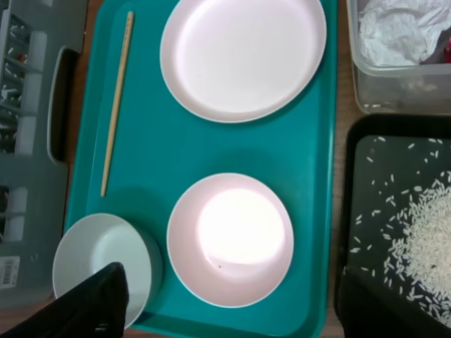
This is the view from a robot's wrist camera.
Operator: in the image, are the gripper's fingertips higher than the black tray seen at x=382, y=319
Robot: Yes
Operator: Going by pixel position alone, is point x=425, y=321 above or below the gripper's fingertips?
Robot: Below
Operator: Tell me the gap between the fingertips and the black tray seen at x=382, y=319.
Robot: Approximately 4.2 cm
